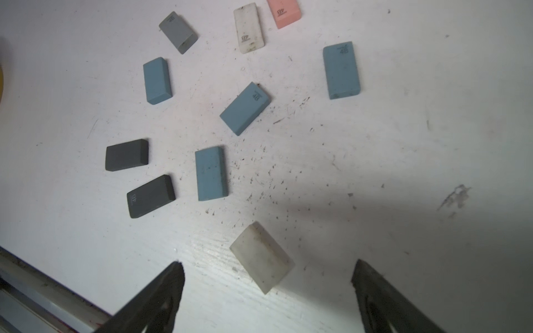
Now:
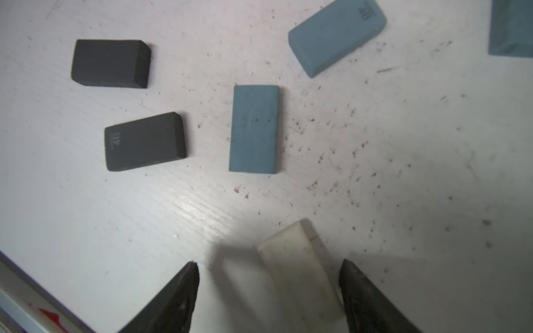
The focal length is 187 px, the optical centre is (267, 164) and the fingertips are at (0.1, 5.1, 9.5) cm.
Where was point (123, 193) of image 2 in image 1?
[141, 231]
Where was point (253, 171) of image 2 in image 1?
[213, 198]
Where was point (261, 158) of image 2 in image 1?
[215, 189]
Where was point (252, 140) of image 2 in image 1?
[208, 180]
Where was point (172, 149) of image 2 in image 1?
[166, 197]
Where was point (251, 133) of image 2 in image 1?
[207, 176]
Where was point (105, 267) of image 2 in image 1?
[135, 282]
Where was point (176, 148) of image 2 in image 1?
[168, 195]
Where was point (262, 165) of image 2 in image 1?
[216, 193]
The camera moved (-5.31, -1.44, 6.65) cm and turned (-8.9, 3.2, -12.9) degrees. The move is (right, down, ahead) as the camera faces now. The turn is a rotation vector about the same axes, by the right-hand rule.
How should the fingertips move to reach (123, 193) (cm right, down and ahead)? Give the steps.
Same point in image 1: (141, 231)
Lens distortion: small, but non-square pixels can throw off triangulation
Depth by eye ≈ 11.5 cm
Right of the camera = (x - centre x) · depth / focal length = (123 - 267) · 11.5 / 187 = -8.9 cm
Down from the camera = (y - centre y) · depth / focal length = (193 - 164) · 11.5 / 187 = 1.8 cm
Offset = (right, down, depth) - fingertips = (-8.9, 1.8, 11.5) - (0.1, 5.1, 9.5) = (-9.0, -3.3, 2.0) cm
Would the fingertips close on that exact spot? no
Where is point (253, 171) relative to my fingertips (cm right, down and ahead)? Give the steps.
Same point in image 1: (213, 198)
Lens distortion: small
Without the rotation = (213, 198) rotated by (8.9, -3.2, 12.9) degrees = (199, 155)
Shift in x = 199 - 253 = -54 px
Pixels from centre = 199 - 267 = -68 px
Depth = (focal length · move right - pixels from centre · move ahead) / shift = (187 · (-5.31) - (-68) · 6.65) / (-54) = (-992.97 - (-452.2)) / (-54) = -540.77 / (-54) = 10.0 cm
Right of the camera = (x - centre x) · depth / focal length = (253 - 267) · 10.0 / 187 = -0.7 cm
Down from the camera = (y - centre y) · depth / focal length = (171 - 164) · 10.0 / 187 = 0.4 cm
Offset = (right, down, depth) - fingertips = (-0.7, 0.4, 10.0) - (0.1, 5.1, 9.5) = (-0.8, -4.7, 0.5) cm
Would the fingertips close on that exact spot? no
